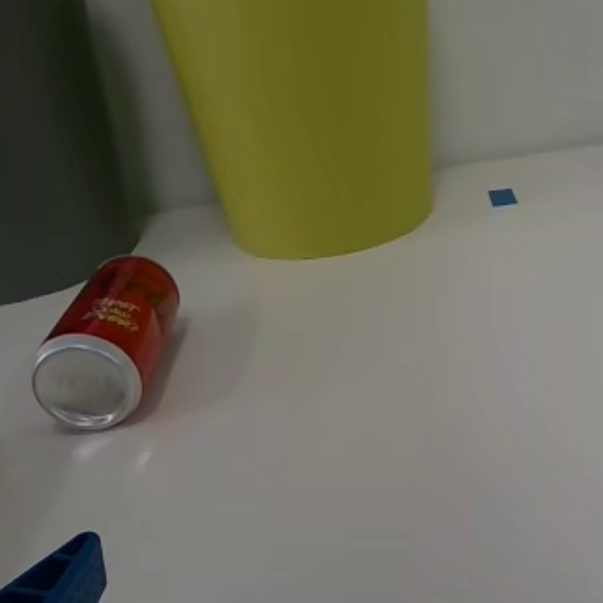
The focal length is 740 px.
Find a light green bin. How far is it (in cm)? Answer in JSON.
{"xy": [297, 71], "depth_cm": 44.6}
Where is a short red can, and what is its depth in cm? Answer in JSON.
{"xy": [105, 340], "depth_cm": 33.6}
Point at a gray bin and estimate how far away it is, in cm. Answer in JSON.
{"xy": [6, 146], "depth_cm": 47.8}
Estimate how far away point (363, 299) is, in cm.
44.3
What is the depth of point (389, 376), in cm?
36.3
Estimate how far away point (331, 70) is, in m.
0.45
